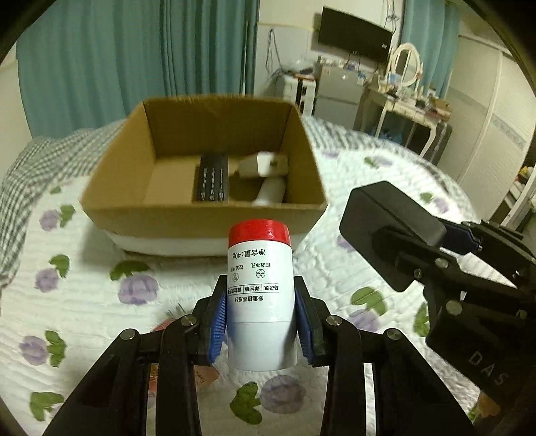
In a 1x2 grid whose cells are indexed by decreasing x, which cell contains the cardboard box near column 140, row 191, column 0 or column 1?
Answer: column 1
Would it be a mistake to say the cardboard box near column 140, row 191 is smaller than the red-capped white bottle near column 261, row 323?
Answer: yes
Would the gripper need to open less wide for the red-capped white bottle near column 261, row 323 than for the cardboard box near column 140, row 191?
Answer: yes
